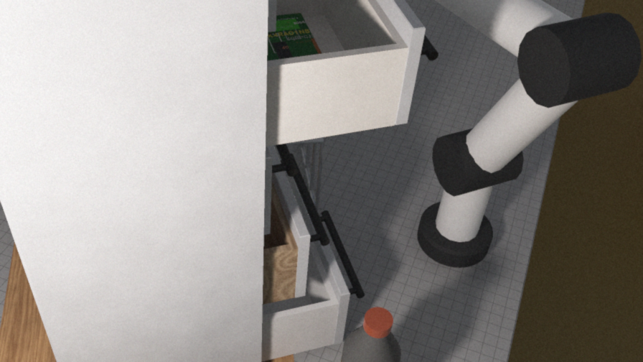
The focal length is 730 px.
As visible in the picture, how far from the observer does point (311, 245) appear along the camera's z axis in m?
0.955

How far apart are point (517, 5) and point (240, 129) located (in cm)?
36.1

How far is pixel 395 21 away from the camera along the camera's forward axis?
25.99 inches

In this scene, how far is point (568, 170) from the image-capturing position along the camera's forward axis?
2.262 m

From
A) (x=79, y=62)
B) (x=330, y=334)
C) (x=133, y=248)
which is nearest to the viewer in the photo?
(x=79, y=62)

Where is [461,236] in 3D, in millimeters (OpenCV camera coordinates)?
(201, 80, 1056)

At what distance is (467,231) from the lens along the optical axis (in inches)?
41.36

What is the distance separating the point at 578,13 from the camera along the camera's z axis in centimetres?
160.6

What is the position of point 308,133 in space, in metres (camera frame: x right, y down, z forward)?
(-0.012, -0.044, 0.676)

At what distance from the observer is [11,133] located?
553 millimetres

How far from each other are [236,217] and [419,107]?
2.327 feet

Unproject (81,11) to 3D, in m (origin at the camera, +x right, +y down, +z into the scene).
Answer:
(-0.164, -0.116, 0.502)

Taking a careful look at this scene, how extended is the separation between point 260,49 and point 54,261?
27.6cm

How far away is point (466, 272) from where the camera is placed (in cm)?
107.0

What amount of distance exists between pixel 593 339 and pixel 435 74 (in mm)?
860

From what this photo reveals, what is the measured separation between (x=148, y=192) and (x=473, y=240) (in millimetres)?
573

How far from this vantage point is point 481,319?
3.323ft

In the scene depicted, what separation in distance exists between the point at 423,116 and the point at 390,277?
14.75 inches

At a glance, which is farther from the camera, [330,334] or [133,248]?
[330,334]

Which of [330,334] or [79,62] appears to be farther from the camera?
[330,334]

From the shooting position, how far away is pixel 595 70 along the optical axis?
2.375 feet

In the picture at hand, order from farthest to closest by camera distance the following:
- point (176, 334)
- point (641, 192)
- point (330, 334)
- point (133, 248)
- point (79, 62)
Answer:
point (641, 192), point (330, 334), point (176, 334), point (133, 248), point (79, 62)

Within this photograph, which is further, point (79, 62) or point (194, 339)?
point (194, 339)
